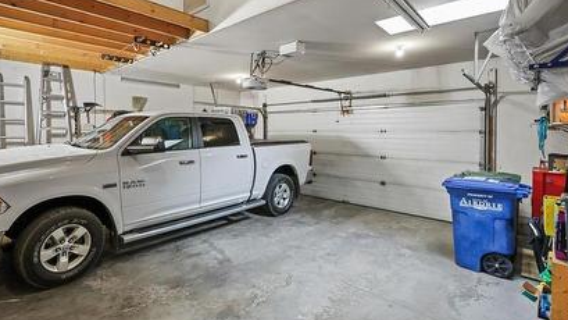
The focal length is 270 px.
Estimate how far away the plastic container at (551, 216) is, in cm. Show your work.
Edge pixels: (552, 195), (546, 236)
Actual size ~ 34.1 cm
Size in pixels = sqrt((552 - 546)**2 + (236 - 195)**2) = 41 px
Depth = focal length * actual size / size in pixels = 270 * 34.1 / 41 = 224.6 cm
